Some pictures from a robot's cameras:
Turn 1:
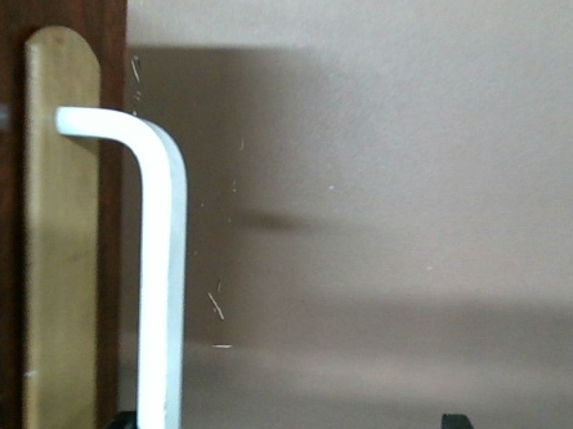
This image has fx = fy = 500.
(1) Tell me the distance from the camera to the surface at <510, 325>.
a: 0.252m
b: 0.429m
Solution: a: 0.252m
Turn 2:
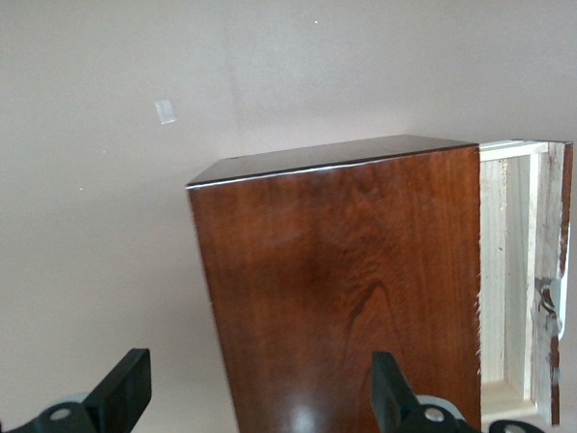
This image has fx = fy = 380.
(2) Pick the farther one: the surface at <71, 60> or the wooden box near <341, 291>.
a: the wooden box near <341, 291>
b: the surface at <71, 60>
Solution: b: the surface at <71, 60>
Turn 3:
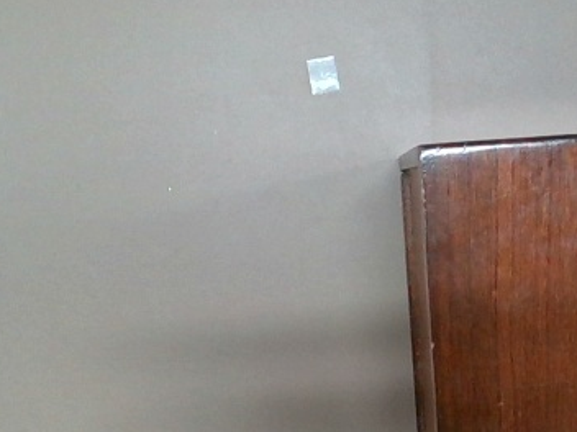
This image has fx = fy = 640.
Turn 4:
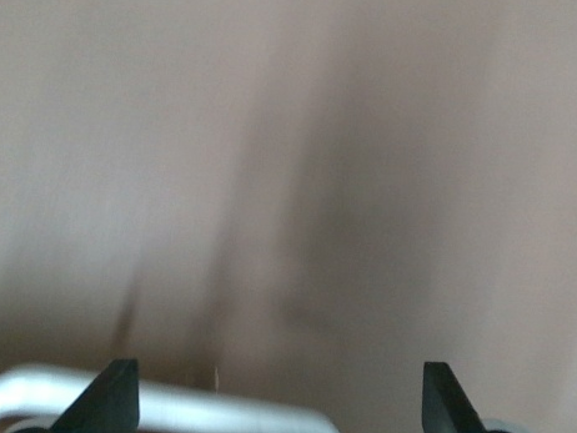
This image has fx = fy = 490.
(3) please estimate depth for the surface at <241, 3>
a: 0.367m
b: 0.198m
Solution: a: 0.367m
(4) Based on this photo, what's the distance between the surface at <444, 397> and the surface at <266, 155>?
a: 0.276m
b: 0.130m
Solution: a: 0.276m
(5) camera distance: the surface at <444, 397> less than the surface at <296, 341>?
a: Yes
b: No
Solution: a: Yes
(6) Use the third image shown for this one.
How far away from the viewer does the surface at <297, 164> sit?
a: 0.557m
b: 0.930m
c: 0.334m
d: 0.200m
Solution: a: 0.557m
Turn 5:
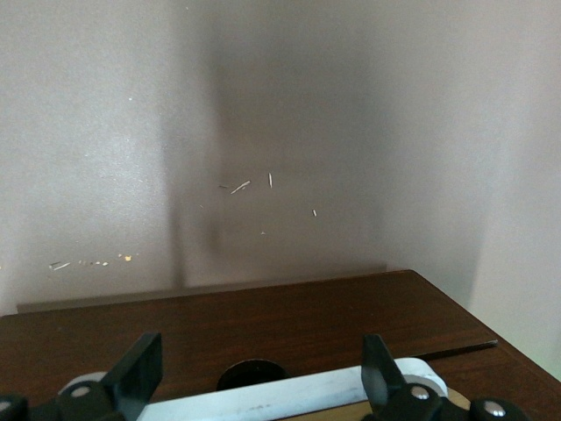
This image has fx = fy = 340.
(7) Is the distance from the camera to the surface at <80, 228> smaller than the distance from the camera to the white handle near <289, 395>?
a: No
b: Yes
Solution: a: No
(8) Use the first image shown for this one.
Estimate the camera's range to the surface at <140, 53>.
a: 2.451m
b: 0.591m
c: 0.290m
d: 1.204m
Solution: c: 0.290m
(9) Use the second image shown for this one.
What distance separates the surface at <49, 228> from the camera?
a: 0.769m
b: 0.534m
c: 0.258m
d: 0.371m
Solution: b: 0.534m
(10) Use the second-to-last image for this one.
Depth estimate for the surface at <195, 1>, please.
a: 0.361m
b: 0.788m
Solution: a: 0.361m
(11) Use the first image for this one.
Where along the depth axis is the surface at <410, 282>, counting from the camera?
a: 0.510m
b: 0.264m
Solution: b: 0.264m
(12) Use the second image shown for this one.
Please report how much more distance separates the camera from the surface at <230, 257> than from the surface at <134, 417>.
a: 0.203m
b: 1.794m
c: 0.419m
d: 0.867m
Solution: a: 0.203m
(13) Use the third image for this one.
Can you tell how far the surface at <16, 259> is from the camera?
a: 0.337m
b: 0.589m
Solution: b: 0.589m
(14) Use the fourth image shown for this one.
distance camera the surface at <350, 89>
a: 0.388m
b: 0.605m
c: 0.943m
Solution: a: 0.388m
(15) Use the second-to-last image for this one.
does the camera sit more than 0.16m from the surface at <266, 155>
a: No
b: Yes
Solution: b: Yes
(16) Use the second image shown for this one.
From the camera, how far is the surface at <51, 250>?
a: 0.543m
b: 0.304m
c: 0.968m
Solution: a: 0.543m
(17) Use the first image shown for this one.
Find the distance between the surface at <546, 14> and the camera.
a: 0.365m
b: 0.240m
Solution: b: 0.240m
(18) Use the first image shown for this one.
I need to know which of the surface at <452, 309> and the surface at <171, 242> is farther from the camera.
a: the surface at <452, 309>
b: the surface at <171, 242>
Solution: a: the surface at <452, 309>
